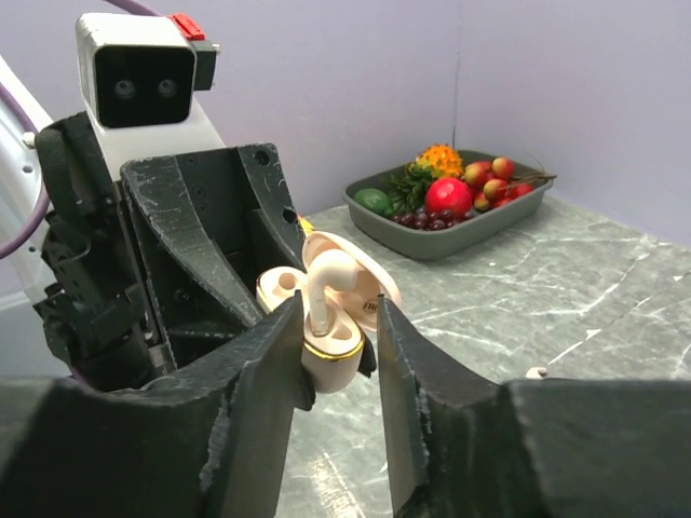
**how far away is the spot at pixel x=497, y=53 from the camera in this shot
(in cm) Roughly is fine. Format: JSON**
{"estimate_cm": 82}

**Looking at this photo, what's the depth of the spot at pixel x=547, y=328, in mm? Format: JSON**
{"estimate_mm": 525}

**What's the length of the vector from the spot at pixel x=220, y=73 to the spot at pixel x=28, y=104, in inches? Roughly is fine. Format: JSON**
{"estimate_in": 16}

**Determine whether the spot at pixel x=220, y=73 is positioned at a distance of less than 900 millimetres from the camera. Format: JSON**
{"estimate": true}

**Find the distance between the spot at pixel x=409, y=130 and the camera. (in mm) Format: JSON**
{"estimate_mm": 916}

